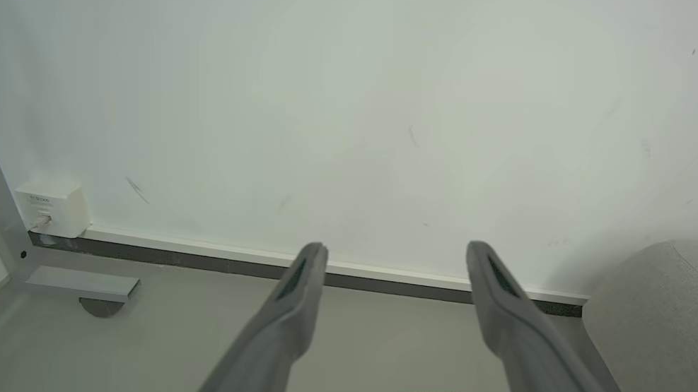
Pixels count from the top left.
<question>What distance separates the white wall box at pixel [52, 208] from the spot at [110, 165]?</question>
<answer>129mm.</answer>
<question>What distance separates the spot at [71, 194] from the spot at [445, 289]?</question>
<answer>758mm.</answer>
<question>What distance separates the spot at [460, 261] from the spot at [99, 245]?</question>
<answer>749mm.</answer>
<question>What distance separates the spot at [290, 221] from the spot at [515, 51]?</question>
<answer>492mm.</answer>
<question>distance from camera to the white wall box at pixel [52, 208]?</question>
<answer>657mm.</answer>
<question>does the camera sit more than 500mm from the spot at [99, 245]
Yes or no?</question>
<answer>Yes.</answer>
